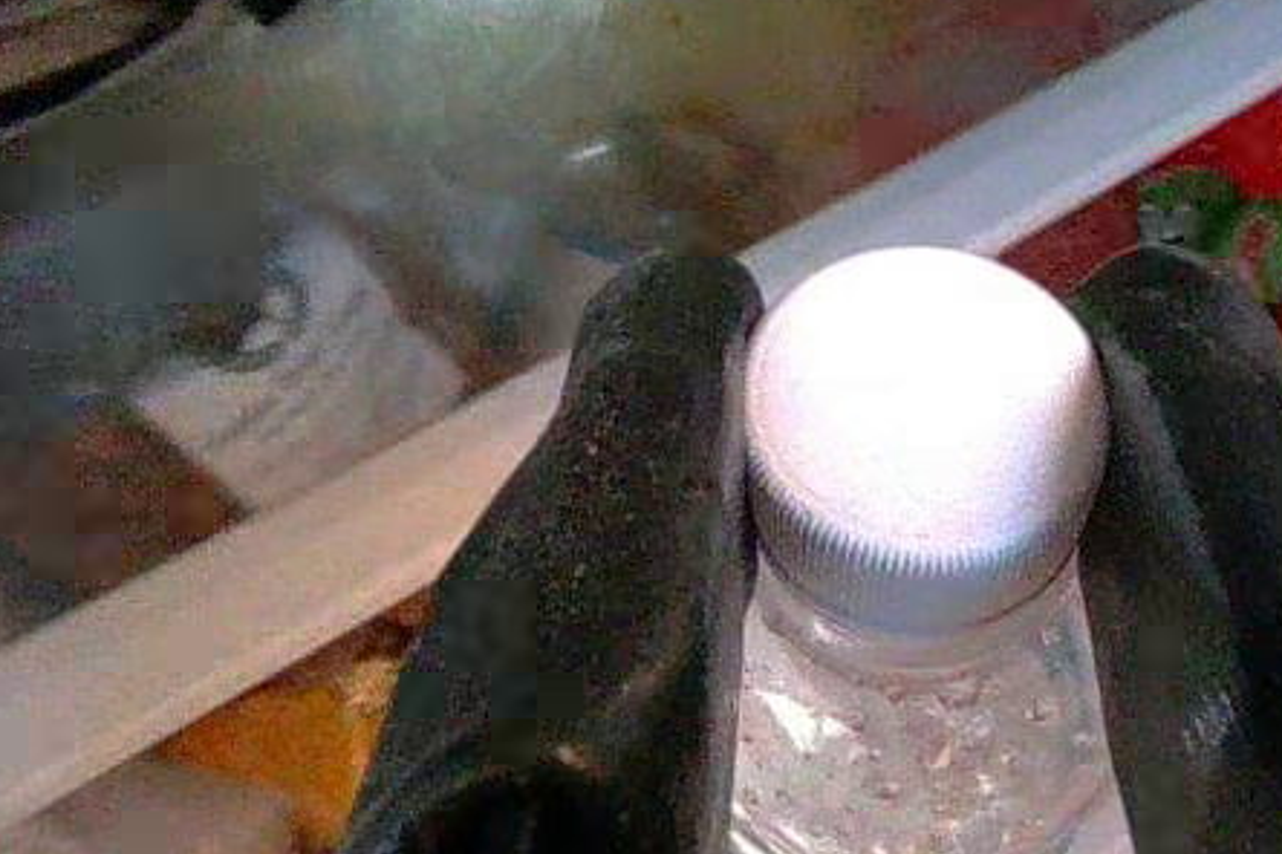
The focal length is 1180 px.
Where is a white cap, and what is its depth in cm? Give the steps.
Location: (925, 414)
Opposite edges: (926, 249), (926, 630)
Apparent size = 630 - 249 = 381 px
True size ≈ 2.8 cm
Distance = focal length × true size / apparent size = 1180 × 2.8 / 381 = 8.7 cm
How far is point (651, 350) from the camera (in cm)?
8.2
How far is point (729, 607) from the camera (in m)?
0.071
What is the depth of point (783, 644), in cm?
9.5
